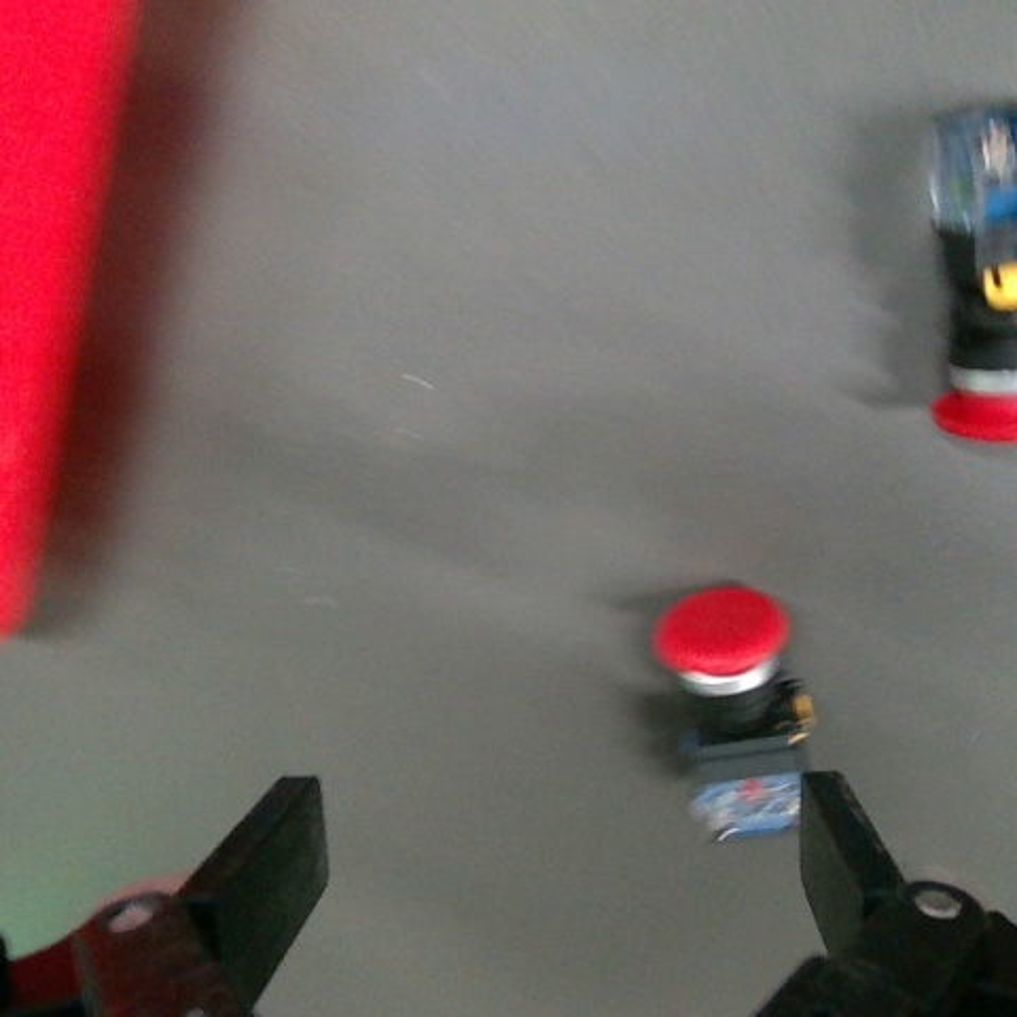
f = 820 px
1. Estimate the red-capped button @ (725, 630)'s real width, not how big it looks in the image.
I'd say 2.7 cm.
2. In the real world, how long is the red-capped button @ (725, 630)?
It's about 3.9 cm long.
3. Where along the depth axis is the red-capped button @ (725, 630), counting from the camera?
That's 24.4 cm.
